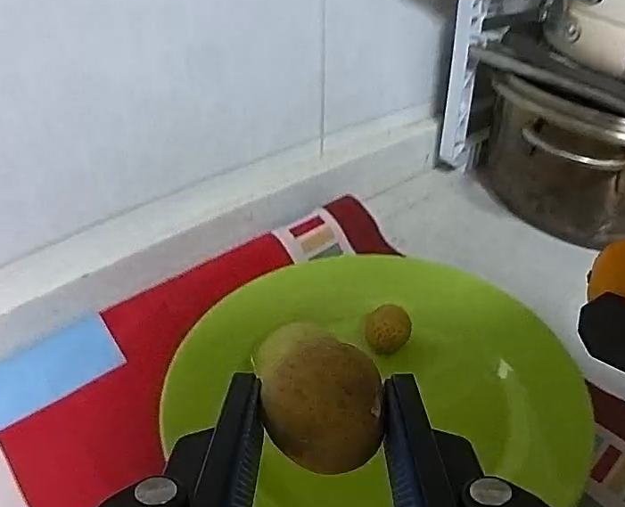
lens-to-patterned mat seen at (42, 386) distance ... 27.6 cm
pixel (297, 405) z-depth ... 10.4 cm
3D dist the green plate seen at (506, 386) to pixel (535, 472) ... 6.0 cm
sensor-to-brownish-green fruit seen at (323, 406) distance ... 10.4 cm
